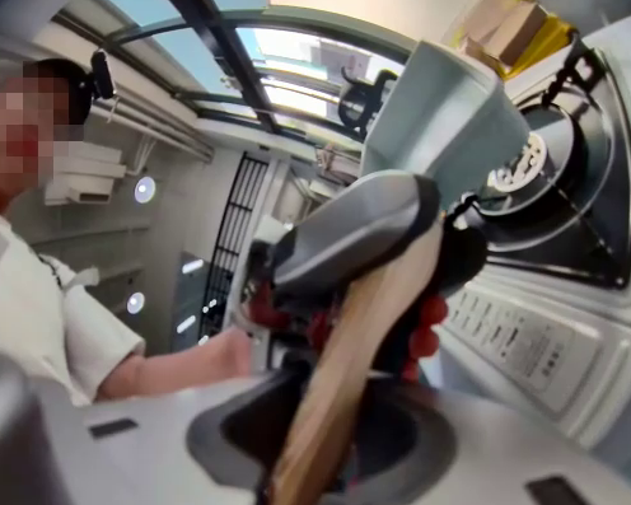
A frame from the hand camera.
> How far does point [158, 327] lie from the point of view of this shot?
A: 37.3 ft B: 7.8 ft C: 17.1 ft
C: 17.1 ft
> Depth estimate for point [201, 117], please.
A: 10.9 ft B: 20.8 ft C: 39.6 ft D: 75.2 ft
A: 10.9 ft
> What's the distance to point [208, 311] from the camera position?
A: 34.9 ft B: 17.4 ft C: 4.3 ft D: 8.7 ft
B: 17.4 ft
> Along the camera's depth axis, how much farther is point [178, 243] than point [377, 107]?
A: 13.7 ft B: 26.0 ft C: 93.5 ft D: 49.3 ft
A: 13.7 ft
